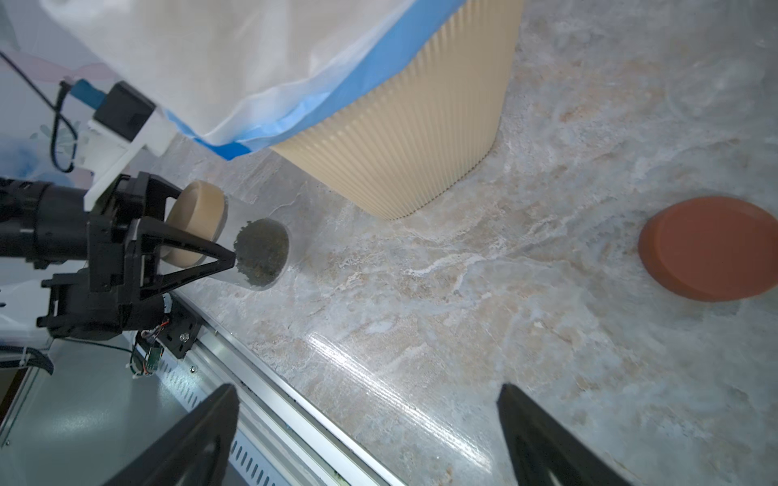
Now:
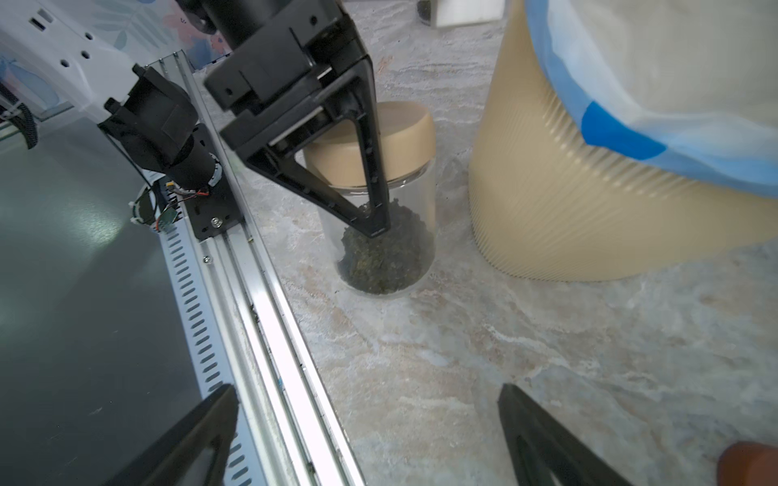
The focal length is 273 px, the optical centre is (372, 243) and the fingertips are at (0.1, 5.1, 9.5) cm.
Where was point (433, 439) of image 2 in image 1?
[409, 391]
